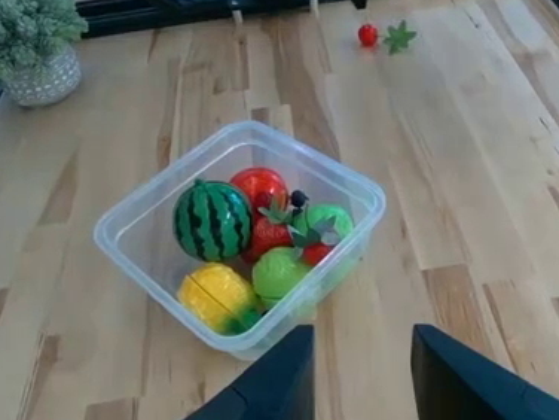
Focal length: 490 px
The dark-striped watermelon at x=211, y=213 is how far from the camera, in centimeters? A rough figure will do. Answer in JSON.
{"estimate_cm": 37}

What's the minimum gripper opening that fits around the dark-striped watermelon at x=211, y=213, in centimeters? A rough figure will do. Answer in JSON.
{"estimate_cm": 6}

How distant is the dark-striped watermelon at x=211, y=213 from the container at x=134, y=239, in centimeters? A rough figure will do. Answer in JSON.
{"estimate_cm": 8}

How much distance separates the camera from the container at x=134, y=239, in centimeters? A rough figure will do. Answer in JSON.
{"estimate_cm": 40}

